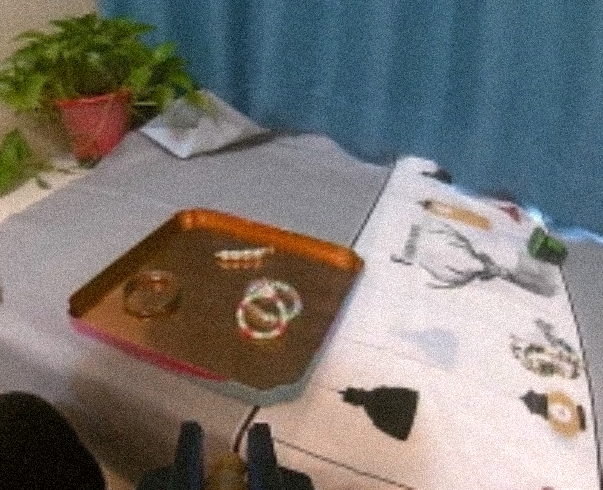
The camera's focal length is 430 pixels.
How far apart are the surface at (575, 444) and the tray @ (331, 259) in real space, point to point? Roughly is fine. around 35 cm
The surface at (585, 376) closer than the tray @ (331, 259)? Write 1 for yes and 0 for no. 1
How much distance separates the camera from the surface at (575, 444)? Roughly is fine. around 31 cm
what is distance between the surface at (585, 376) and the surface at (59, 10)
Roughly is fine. around 110 cm
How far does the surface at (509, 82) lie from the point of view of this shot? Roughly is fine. around 65 cm
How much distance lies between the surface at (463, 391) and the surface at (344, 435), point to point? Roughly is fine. around 13 cm
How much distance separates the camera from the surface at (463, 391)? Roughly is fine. around 36 cm
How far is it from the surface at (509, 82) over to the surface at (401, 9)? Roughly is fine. around 23 cm
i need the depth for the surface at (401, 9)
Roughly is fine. around 69 cm
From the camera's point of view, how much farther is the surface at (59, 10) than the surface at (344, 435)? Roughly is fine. around 42 cm
